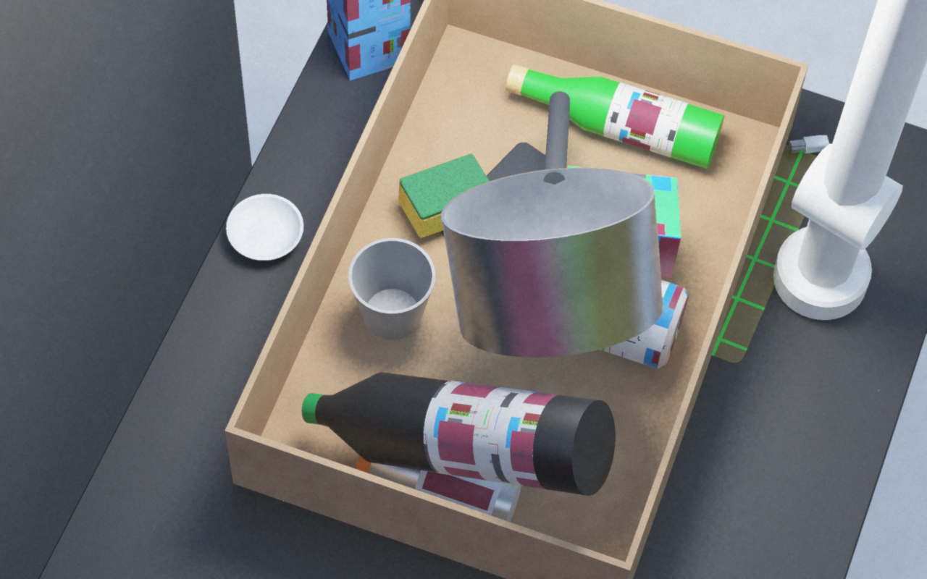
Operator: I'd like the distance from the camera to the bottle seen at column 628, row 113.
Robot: I'd estimate 7.9 feet.
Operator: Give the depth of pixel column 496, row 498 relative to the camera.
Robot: Estimated at 7.2 feet.
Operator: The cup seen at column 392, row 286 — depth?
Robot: I'd estimate 7.7 feet.
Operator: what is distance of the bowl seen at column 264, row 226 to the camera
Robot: The depth is 7.8 feet.
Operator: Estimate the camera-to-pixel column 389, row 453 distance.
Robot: About 7.0 feet.
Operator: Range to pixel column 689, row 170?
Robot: It's about 8.0 feet away.
